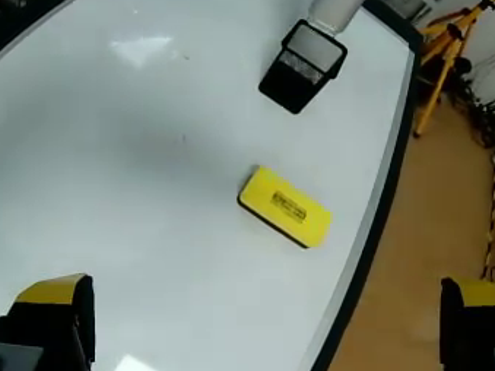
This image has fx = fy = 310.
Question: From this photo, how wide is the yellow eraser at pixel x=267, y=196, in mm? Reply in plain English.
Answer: The true width of the yellow eraser at pixel x=267, y=196 is 52mm.

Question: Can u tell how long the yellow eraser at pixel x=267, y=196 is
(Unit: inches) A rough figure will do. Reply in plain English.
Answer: The length of the yellow eraser at pixel x=267, y=196 is about 4in.

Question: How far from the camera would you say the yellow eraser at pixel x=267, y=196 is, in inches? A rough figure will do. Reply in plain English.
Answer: The camera sees the yellow eraser at pixel x=267, y=196 at a depth of 14in.

